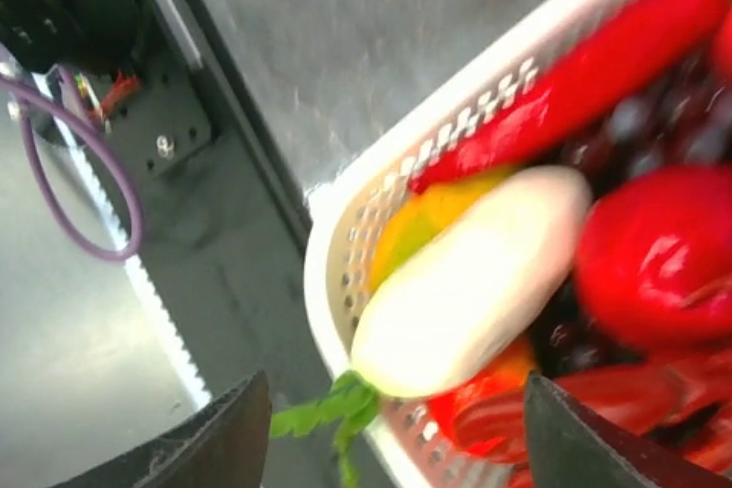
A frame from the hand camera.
- Hey, is the hand aimed at the white radish to within about 3 cm? Answer yes or no.
- no
- Let me know if the red chili near x=662, y=25 or the red fruit near x=683, y=227 is nearer to the fingertips.
- the red fruit
